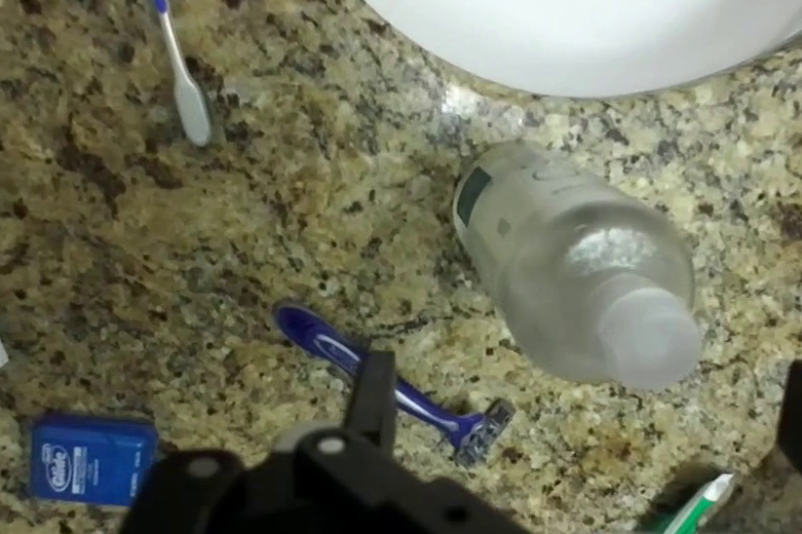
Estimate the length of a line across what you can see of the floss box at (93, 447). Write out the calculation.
Actual span: about 4.1 cm
Opposite edges: (89, 503), (96, 417)
Span in pixels = sqrt((96 - 89)^2 + (503 - 417)^2) = 86 px
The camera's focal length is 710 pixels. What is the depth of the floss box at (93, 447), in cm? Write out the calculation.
Depth = focal length * actual span / span in pixels = 710 * 4.1 / 86 = 33.8 cm
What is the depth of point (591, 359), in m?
0.185
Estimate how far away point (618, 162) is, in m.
0.325
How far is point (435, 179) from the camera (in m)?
0.315
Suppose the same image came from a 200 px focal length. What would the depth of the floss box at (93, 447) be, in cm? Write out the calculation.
Depth = focal length * actual span / span in pixels = 200 * 4.1 / 86 = 9.5 cm
